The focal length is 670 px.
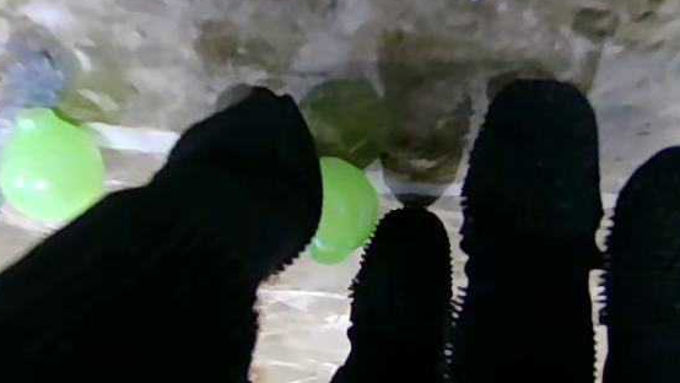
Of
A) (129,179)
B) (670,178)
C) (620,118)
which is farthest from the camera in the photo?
(129,179)

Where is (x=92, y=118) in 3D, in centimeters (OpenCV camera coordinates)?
(-4.7, -1.4, 12.7)

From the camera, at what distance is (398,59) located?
0.104 meters

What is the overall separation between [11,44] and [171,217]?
0.059m

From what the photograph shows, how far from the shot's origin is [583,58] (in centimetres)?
10.0

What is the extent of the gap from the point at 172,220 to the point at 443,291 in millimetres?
68

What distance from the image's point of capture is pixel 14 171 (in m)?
0.121

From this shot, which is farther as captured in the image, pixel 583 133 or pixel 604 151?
pixel 604 151

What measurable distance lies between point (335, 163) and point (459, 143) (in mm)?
23

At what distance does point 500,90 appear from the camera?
106mm

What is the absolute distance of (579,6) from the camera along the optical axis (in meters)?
0.091

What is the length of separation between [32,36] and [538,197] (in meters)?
0.082

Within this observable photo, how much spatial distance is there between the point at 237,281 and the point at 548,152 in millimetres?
46

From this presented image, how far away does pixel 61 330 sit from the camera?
0.194ft

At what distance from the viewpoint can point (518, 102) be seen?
0.331ft

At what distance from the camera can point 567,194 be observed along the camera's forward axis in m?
0.092

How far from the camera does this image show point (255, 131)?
0.089 metres

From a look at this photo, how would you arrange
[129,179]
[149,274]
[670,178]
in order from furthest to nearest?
[129,179] > [670,178] > [149,274]

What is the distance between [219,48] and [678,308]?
2.93 inches

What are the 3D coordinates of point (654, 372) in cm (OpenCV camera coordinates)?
(4.0, 2.3, 8.5)

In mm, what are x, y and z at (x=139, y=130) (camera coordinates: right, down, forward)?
(-39, -12, 130)

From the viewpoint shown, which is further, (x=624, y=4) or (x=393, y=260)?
(x=393, y=260)

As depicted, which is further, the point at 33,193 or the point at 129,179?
the point at 129,179
